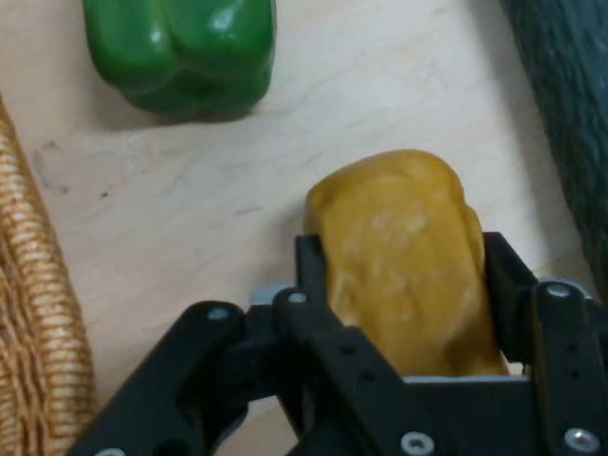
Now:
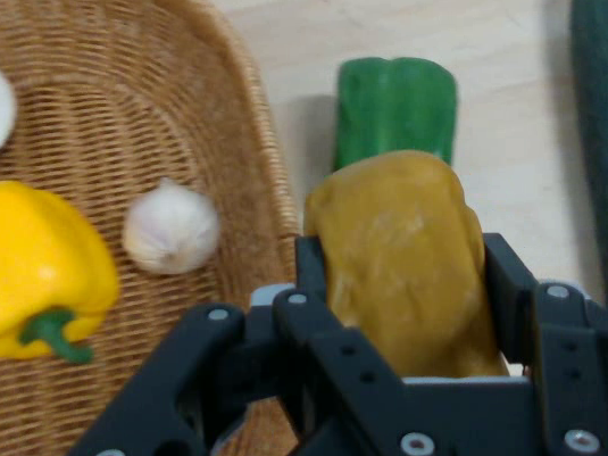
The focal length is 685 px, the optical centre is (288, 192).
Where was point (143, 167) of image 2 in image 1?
out of view
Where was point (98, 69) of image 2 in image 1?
out of view
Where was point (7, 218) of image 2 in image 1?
out of view
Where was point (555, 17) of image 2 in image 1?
out of view
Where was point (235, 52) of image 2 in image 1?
out of view
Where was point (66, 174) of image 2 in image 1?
out of view
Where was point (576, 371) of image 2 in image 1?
on the gripper
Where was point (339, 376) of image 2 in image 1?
on the gripper
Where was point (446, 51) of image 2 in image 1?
out of view
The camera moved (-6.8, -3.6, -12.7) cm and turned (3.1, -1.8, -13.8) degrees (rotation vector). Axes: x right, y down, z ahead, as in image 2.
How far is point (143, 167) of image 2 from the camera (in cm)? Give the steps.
Match in image 1: out of view, so can't triangulate
Depth by eye ≈ 39.8 cm
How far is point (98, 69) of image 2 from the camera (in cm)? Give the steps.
Match in image 1: out of view, so can't triangulate
Depth by eye ≈ 41.6 cm
